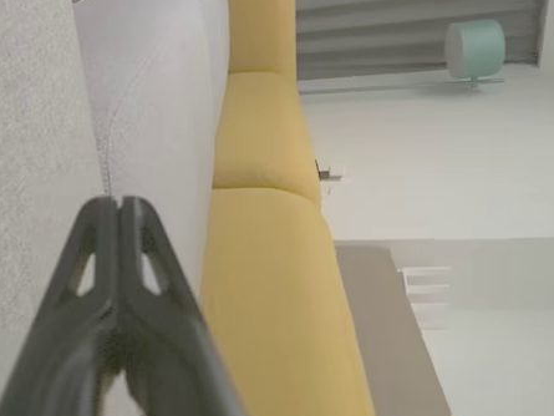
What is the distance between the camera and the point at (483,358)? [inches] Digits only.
80.6
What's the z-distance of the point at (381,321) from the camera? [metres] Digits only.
1.772
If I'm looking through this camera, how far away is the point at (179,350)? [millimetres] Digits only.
71
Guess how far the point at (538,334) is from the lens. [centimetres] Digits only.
215.0
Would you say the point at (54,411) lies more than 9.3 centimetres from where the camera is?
no
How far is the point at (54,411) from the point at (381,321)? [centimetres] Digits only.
175.6
